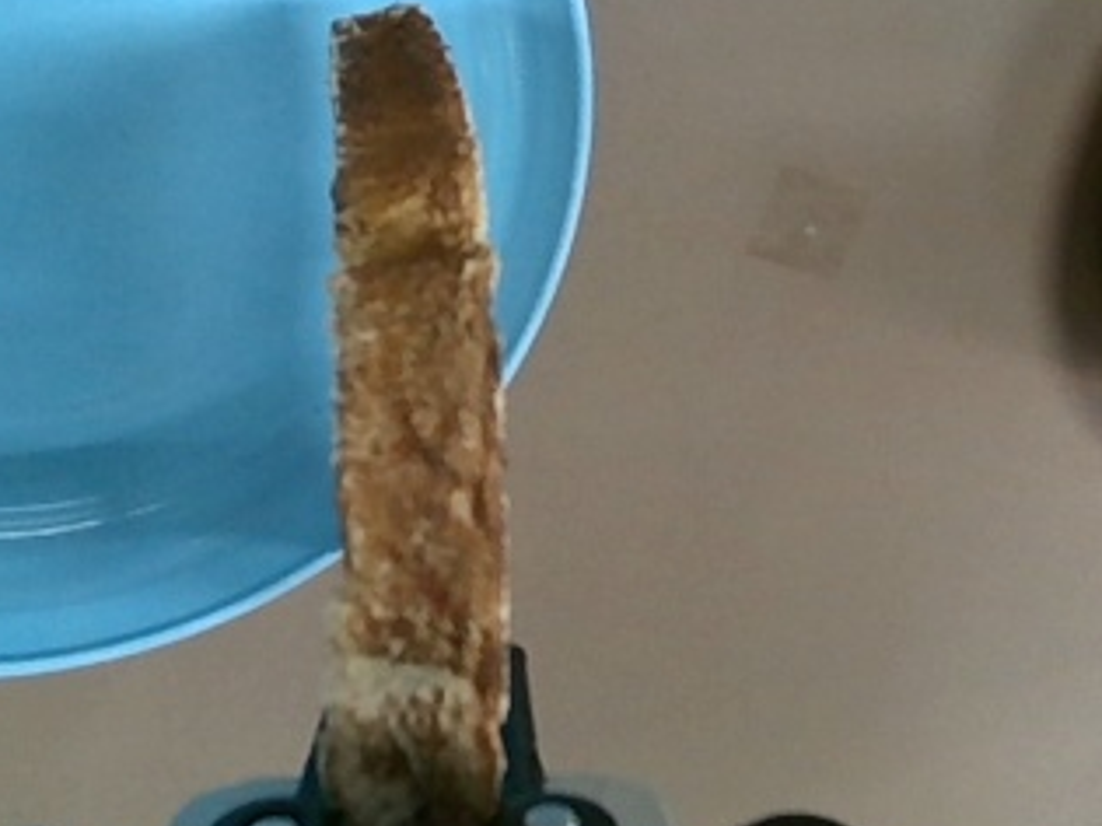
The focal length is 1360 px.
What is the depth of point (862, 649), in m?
0.395
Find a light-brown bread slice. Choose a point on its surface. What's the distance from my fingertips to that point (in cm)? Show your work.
Where the fingertips would meet: pixel (440, 727), depth ≈ 16.4 cm
Light-brown bread slice: pixel (418, 446), depth ≈ 11.2 cm
Forward = object depth - fingertip depth = 11.2 - 16.4 = -5.2 cm
Right of the fingertips ≈ 0.1 cm
Down from the fingertips ≈ -4.3 cm
Distance = √(forward² + right² + down²) = √((-5.2)² + 0.1² + (-4.3)²) = 6.7 cm
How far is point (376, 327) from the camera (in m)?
0.116
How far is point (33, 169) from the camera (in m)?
0.245
